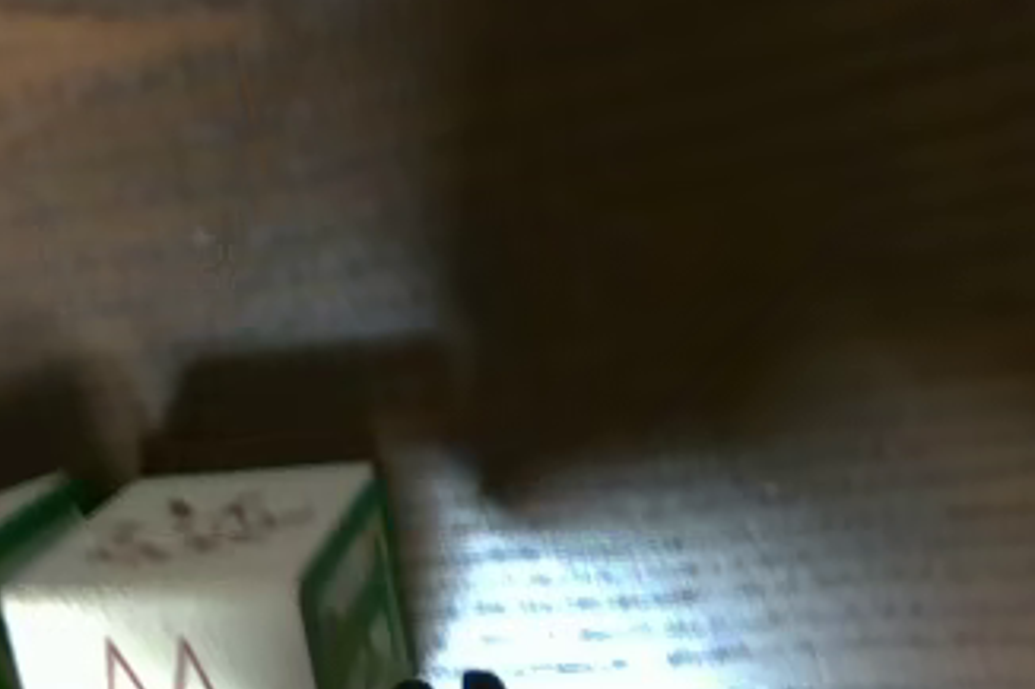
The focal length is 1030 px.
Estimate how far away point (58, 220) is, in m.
0.117
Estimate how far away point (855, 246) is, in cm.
10.0
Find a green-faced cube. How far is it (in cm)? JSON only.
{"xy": [207, 639], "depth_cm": 9.2}
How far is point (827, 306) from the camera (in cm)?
10.2
